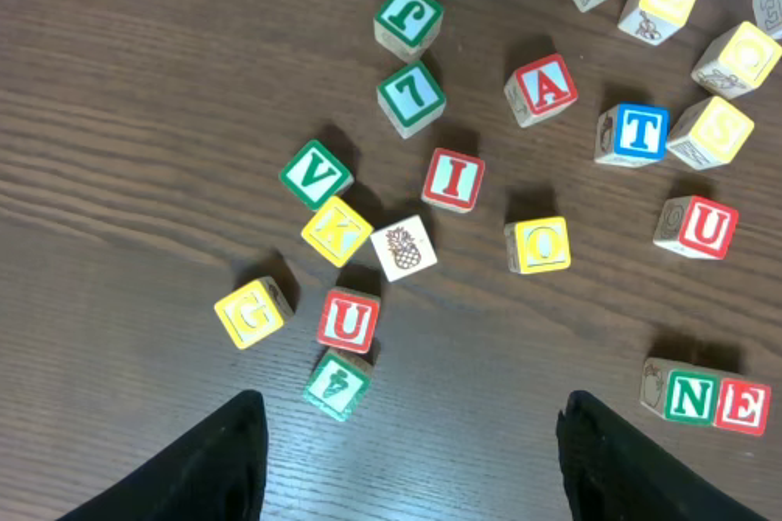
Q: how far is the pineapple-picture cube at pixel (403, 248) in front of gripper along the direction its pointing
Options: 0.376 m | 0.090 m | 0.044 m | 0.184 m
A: 0.184 m
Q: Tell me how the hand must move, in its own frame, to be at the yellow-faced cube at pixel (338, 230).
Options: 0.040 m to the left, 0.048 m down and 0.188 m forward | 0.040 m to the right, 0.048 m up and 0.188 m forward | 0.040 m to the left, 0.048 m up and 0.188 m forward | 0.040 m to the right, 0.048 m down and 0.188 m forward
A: 0.040 m to the left, 0.048 m down and 0.188 m forward
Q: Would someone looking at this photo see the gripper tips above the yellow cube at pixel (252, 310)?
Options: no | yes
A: no
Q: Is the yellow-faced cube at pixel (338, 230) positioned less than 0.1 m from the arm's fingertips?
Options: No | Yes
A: No
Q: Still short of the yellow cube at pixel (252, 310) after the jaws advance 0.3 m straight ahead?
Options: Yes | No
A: No
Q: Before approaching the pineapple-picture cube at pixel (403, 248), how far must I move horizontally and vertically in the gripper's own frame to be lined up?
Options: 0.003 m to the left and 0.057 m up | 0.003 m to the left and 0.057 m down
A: 0.003 m to the left and 0.057 m down
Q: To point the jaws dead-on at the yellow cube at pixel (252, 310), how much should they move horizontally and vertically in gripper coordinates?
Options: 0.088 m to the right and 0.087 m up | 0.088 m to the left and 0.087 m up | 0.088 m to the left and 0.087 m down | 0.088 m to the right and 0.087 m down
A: 0.088 m to the left and 0.087 m down
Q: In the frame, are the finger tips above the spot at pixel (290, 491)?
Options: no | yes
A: yes
